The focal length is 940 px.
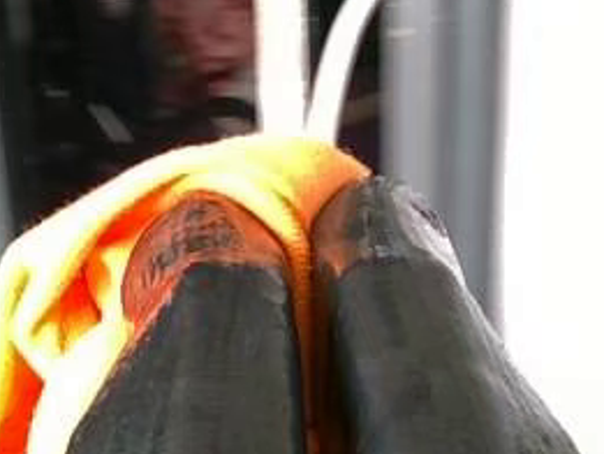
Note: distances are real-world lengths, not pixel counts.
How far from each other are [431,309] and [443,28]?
2.289 ft

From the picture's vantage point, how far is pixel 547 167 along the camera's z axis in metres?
0.794

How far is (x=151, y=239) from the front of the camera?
0.275 ft

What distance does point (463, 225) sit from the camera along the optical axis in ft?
2.640

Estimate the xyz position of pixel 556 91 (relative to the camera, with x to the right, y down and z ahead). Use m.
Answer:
(0.202, -0.110, 0.767)

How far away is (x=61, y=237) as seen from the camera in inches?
3.90

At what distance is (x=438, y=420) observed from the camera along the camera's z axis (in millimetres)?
63

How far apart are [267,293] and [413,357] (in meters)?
0.012

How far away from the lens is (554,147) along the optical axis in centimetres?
78.3

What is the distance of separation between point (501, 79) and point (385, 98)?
9.3 centimetres

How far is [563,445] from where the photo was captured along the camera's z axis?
66 mm

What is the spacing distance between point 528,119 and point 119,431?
0.755 meters

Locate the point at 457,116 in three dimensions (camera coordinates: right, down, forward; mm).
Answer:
(126, -92, 786)

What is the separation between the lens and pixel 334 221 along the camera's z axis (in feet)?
0.278

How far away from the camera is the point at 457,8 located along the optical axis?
0.734 m

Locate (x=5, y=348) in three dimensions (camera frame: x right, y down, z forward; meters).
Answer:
(-0.034, 0.014, 0.106)
